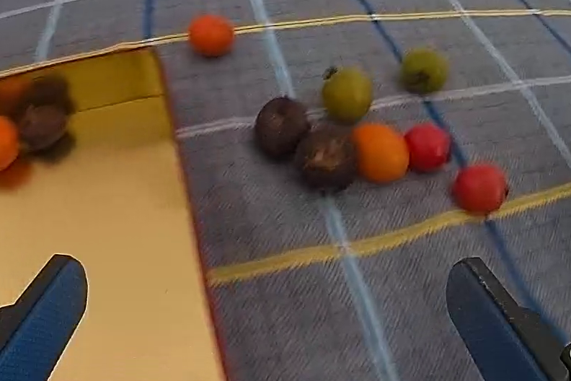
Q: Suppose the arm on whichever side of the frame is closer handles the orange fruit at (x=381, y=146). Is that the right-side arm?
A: Yes
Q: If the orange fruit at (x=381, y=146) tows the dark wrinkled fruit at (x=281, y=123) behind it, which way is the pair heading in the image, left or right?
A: Right
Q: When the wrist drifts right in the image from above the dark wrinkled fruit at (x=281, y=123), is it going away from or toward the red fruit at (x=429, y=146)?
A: Toward
